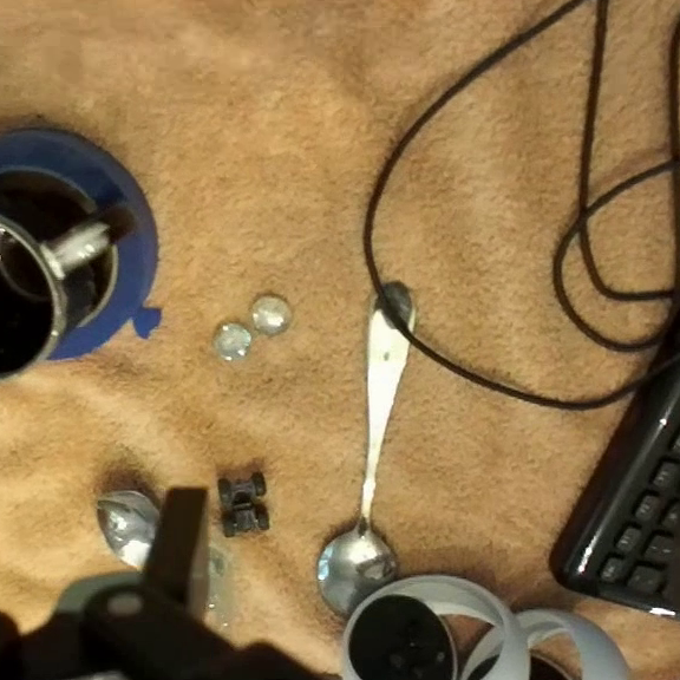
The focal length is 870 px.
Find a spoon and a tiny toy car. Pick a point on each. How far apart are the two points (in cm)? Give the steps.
Spoon: pixel (383, 364), depth ≈ 42.7 cm
Tiny toy car: pixel (244, 502), depth ≈ 46.4 cm
Gap across the image ≈ 10.0 cm
Depth gap = 46.4 - 42.7 = 3.7 cm
Straight-line distance = sqrt(gap across the image^2 + depth gap^2) = sqrt(10.0^2 + 3.7^2) = 10.7 cm
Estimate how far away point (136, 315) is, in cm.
43.1
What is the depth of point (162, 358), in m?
0.442
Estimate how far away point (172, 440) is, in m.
0.460
